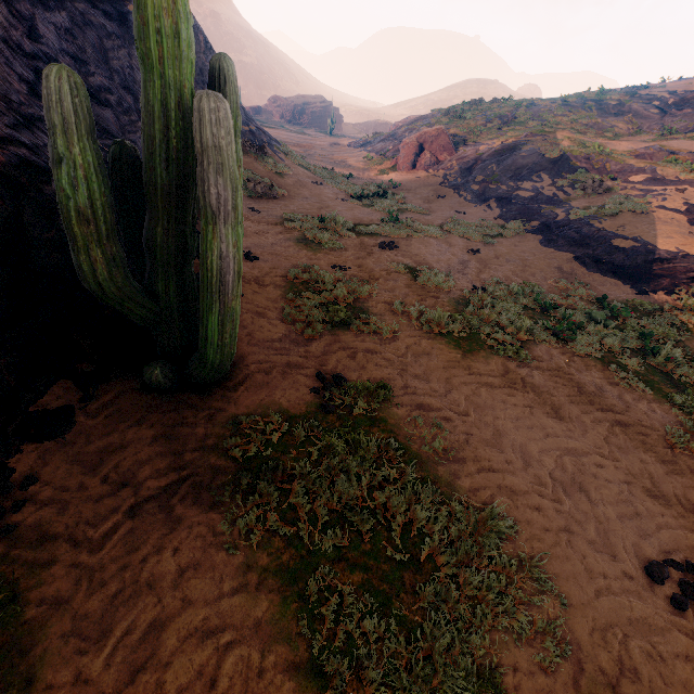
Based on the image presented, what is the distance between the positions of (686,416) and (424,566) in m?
5.60

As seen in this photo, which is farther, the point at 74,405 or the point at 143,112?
the point at 74,405

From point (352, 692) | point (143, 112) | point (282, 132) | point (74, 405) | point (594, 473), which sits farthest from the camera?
point (282, 132)

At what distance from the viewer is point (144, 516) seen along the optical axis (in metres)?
2.88

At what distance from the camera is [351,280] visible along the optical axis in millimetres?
8023

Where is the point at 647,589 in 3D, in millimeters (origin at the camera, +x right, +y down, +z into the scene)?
(2808, 2262, 3238)

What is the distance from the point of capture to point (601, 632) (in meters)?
2.87

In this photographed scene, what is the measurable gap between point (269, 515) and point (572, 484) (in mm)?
3536

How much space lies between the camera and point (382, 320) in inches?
261

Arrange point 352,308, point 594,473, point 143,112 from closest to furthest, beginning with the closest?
1. point 143,112
2. point 594,473
3. point 352,308

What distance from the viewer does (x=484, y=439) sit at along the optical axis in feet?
14.7

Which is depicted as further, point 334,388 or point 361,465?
point 334,388

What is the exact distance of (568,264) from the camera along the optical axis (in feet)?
38.0

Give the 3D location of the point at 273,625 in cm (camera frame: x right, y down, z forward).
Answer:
(-52, 197, 246)

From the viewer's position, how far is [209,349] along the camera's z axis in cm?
355

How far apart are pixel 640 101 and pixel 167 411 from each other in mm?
35590

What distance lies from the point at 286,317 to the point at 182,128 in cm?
341

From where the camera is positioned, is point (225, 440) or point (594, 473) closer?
point (225, 440)

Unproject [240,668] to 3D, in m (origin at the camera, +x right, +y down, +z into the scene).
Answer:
(-0.68, 2.06, 2.22)

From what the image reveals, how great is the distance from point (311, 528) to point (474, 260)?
33.4ft

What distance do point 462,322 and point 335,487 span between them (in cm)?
486

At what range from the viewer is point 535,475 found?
13.5ft

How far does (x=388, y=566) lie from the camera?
2.98m
